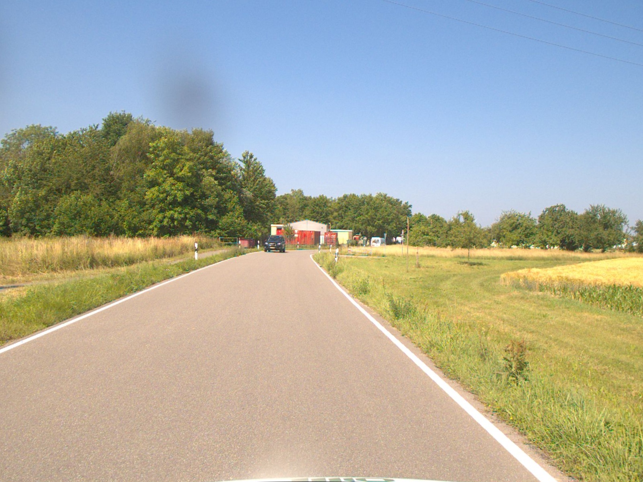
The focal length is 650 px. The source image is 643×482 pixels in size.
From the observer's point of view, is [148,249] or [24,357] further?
[148,249]

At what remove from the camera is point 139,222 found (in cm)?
7371

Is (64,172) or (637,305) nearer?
(637,305)

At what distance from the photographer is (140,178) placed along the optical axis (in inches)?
3036

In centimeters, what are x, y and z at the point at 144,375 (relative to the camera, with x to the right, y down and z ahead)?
(-193, 140, 706)

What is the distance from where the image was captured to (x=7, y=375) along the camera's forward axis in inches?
276

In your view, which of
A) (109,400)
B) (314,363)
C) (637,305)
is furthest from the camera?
(637,305)

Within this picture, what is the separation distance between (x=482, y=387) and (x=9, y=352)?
20.0ft

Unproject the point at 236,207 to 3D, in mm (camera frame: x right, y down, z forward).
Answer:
(-10404, -3967, 79240)

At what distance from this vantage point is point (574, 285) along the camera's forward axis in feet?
104

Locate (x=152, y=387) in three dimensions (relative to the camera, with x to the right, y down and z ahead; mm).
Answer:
(-1723, 1417, 6572)

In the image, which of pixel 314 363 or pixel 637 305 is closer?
pixel 314 363

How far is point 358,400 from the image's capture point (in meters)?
6.27

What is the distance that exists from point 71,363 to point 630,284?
1080 inches

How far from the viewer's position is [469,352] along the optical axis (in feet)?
27.4

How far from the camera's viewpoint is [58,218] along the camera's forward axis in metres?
69.2

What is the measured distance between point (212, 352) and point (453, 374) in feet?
10.4

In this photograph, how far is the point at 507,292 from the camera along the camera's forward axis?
2863 centimetres

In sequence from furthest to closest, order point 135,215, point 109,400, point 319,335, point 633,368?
point 135,215, point 633,368, point 319,335, point 109,400

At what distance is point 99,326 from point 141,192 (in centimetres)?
6705

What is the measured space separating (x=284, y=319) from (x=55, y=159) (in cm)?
7146

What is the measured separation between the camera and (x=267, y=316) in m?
12.5

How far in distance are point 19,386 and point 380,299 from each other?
9221 millimetres
